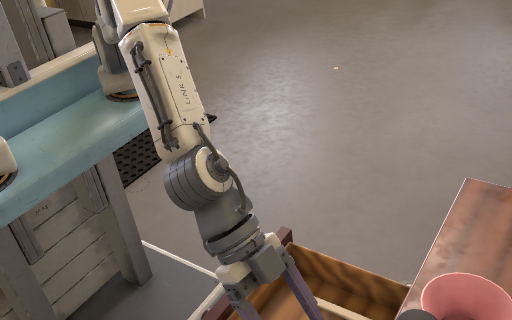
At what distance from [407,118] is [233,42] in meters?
1.66

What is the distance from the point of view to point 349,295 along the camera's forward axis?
0.82 metres

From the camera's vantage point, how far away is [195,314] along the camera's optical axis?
1349 millimetres

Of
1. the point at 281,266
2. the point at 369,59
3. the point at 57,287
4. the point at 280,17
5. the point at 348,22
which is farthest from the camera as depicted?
the point at 280,17

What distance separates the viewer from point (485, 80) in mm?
2734

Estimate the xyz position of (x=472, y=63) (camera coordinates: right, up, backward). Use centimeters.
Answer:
(130.4, 58.1, -292.8)

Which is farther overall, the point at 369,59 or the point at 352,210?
the point at 369,59

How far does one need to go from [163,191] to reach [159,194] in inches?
0.98

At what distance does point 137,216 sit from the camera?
208.3 centimetres

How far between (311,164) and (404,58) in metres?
1.27

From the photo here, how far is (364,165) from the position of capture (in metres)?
2.20

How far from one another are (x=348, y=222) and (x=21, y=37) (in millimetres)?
1334

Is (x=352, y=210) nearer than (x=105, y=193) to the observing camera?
No

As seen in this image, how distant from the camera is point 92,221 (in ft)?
4.52

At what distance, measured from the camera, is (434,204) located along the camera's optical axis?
76.18 inches

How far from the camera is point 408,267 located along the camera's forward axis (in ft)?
5.53

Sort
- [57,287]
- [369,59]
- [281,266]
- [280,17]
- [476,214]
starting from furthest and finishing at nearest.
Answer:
[280,17]
[369,59]
[57,287]
[476,214]
[281,266]

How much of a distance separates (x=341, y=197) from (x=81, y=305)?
109.6 centimetres

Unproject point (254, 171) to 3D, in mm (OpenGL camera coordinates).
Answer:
(-7, -53, -2260)

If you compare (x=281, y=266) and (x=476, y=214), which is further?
(x=476, y=214)

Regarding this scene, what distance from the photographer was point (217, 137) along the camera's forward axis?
255.0 centimetres

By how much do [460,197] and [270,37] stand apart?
9.872ft

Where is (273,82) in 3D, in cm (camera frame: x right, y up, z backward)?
(10.9, 48.2, -302.1)
